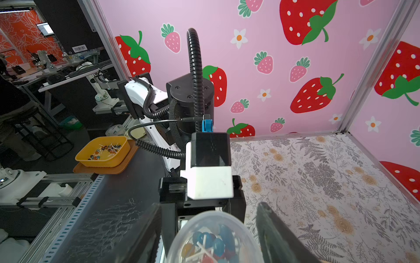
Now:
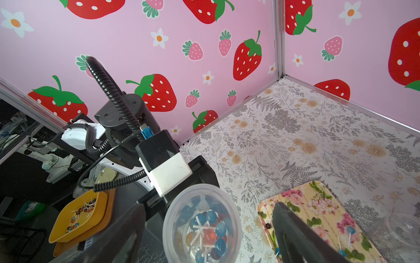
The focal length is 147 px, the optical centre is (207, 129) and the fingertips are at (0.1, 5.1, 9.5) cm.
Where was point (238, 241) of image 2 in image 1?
out of view
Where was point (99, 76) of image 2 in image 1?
[194, 49]
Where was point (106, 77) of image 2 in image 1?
[198, 53]
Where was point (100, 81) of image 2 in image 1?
[192, 54]
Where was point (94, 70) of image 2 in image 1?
[192, 42]
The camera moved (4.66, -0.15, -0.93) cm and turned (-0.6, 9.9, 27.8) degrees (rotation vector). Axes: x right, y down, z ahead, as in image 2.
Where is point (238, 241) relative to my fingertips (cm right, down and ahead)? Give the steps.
In image 1: out of view, so can't triangulate
Estimated depth ~ 11.4 cm
Right of the camera ~ 2.4 cm
Down from the camera ~ 8.2 cm
From the fingertips = (right, down, depth) - fingertips = (2.4, 8.2, 11.4) - (0.1, 5.1, 9.5) = (2.3, 3.1, 1.9) cm
Between the fingers? no
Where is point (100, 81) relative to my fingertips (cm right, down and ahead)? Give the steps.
In image 1: (192, 54)
Lens distortion: small, but non-square pixels can throw off triangulation
Estimated depth ~ 15.7 cm
Right of the camera ~ -11.5 cm
Down from the camera ~ -4.7 cm
From the fingertips = (right, down, depth) - fingertips = (-11.5, -4.7, 15.7) - (0.1, 5.1, 9.5) = (-11.6, -9.8, 6.2) cm
Between the fingers? no
